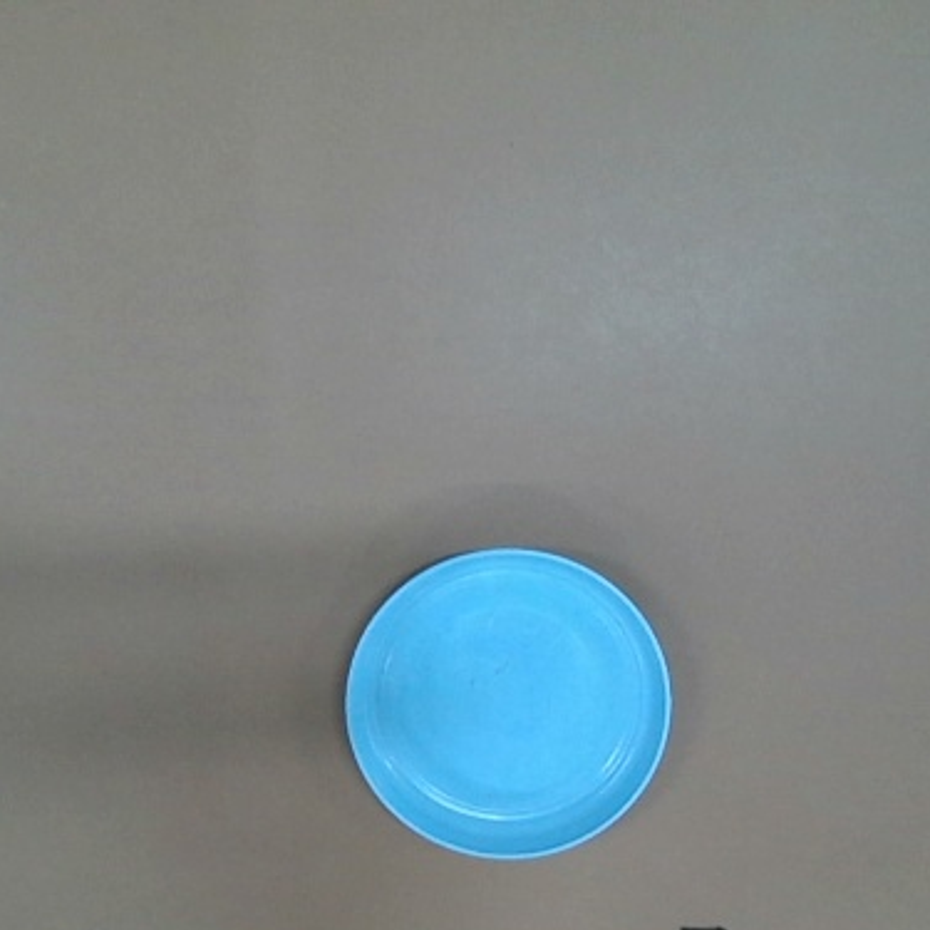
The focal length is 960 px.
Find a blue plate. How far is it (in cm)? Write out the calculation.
Pixel: (507, 705)
Opposite edges: (396, 592), (619, 815)
Size in the image = sqrt((619 - 396)**2 + (815 - 592)**2) = 315 px
Real size ~ 19.5 cm
Distance = focal length * real size / size in the image = 960 * 19.5 / 315 = 59.4 cm
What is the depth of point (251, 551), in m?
0.591
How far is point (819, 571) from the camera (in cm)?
58.1
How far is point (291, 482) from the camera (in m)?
0.582
